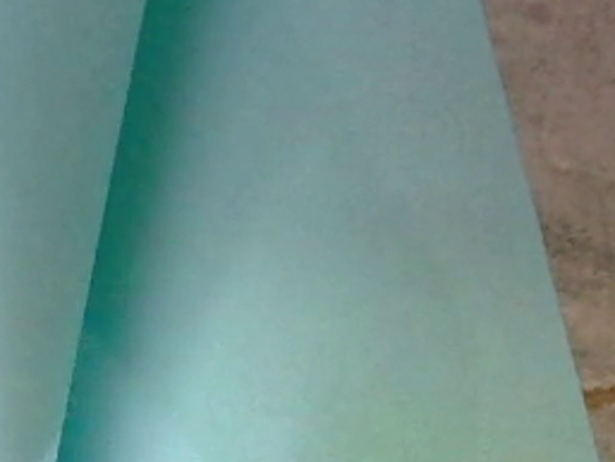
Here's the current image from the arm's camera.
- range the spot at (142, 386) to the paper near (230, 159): 0.032 meters.
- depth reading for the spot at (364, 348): 0.080 meters.
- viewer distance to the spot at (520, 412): 0.074 meters.
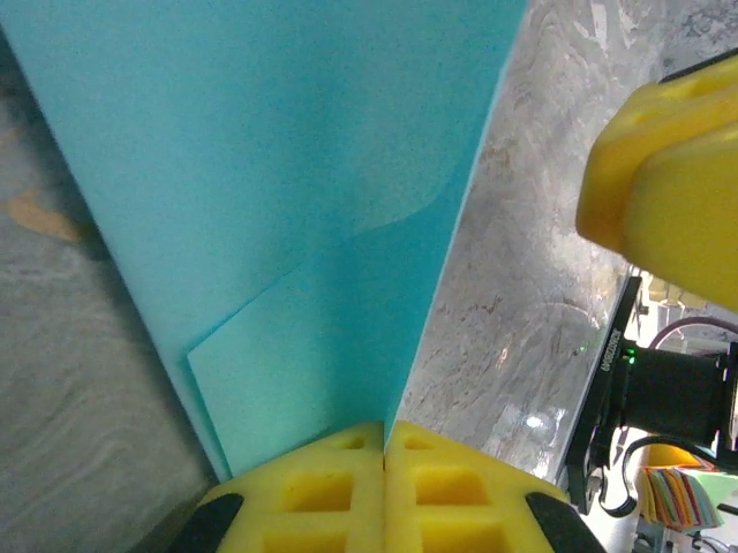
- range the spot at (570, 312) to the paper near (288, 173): 0.208 meters.
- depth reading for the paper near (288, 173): 0.077 meters.
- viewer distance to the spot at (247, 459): 0.076 meters.
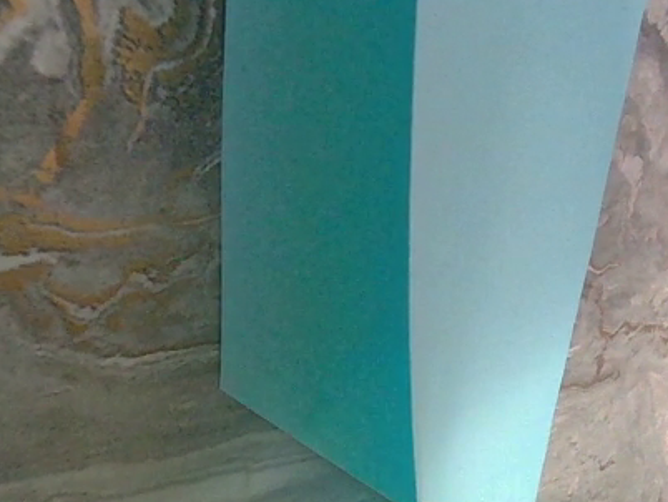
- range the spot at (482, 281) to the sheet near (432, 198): 0.020 meters.
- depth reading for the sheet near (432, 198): 0.080 meters.
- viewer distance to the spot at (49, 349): 0.077 meters.
